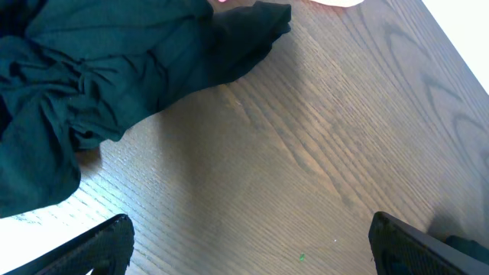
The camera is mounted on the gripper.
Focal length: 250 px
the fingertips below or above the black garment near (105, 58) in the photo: below
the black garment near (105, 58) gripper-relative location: left 10.1 cm, up 4.5 cm, forward 11.4 cm
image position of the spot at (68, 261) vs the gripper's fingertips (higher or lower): lower
